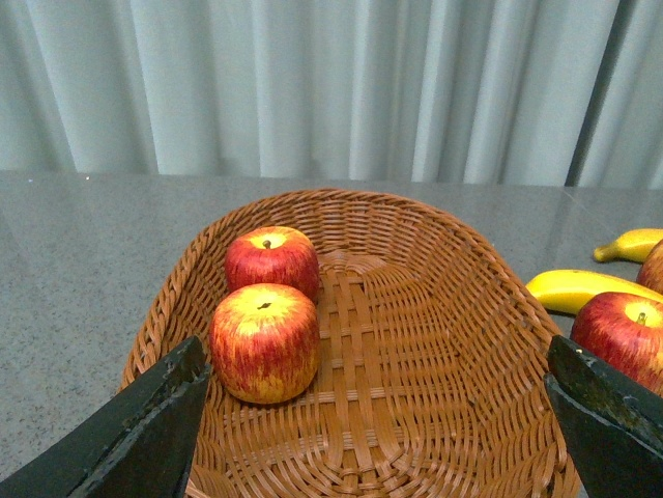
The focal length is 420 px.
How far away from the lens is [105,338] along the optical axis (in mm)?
326

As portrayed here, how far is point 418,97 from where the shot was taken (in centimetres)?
61.3

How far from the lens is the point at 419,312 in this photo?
0.34 meters

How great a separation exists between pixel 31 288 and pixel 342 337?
29.9 cm

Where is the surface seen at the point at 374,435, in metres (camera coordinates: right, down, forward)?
(0.025, 0.105, 0.240)

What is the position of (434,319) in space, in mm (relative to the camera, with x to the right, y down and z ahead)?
(82, 51, 329)

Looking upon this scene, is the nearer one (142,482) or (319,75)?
(142,482)

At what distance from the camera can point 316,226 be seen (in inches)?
16.52

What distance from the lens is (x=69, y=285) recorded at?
1.276 ft

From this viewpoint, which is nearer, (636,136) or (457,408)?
(457,408)

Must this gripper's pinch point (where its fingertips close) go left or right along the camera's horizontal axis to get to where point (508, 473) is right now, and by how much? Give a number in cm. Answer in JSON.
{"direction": "right", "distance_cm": 7.9}

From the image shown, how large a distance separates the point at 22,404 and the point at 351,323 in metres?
0.23

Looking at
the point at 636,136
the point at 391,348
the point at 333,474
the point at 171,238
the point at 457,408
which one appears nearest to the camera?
the point at 333,474

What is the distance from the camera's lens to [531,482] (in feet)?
0.58

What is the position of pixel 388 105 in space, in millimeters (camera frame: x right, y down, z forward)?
(86, -225, 619)

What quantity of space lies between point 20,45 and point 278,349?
66.6cm

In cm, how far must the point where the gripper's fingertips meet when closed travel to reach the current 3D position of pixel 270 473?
15.6

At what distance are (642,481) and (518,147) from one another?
0.67 m

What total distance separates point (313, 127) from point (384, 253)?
32.6 centimetres

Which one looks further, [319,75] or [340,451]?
[319,75]

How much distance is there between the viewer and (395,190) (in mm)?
622

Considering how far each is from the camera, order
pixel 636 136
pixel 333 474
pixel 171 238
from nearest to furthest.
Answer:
1. pixel 333 474
2. pixel 171 238
3. pixel 636 136

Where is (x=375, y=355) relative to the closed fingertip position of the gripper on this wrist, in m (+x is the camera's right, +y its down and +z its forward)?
(0.023, 0.050, 0.194)

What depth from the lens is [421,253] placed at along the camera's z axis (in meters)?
0.38

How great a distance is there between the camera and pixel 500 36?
551mm

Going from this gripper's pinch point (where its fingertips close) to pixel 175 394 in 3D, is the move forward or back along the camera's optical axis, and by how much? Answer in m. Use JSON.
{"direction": "back", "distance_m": 0.021}

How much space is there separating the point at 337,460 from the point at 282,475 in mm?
31
